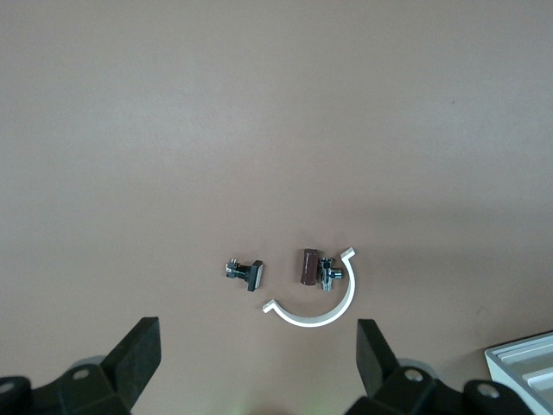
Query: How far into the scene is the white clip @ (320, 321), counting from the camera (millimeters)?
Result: 621 millimeters
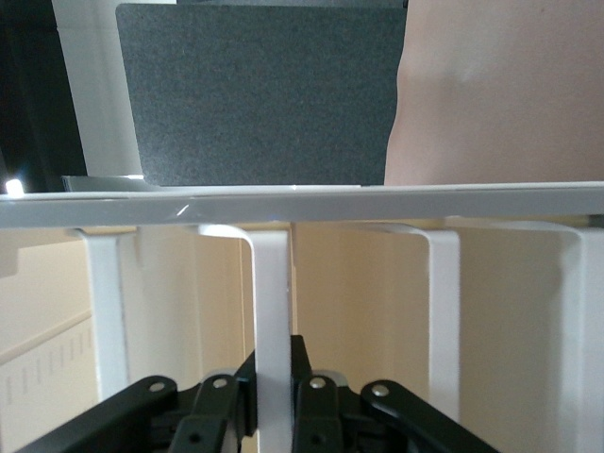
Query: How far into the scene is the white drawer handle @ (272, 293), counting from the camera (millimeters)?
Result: 126 millimeters
